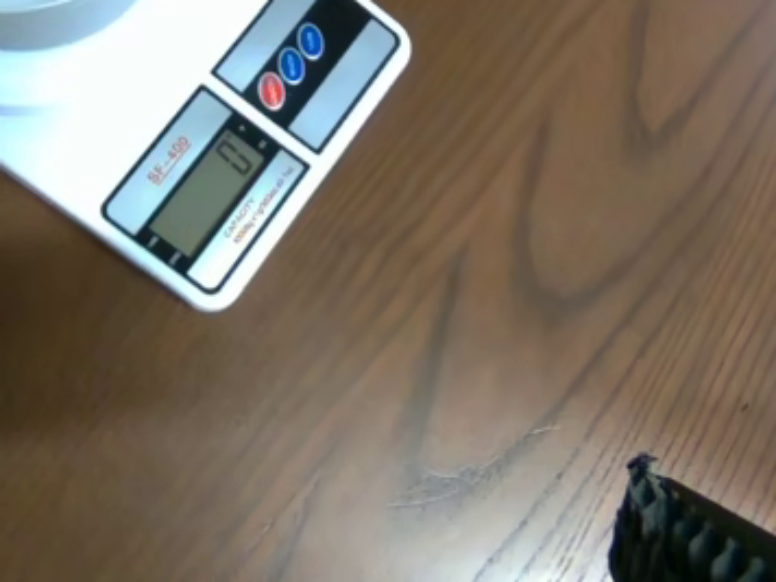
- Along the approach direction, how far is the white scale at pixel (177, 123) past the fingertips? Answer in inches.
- About 8.1 in.
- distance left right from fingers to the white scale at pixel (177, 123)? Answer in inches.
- Left 1.7 in.
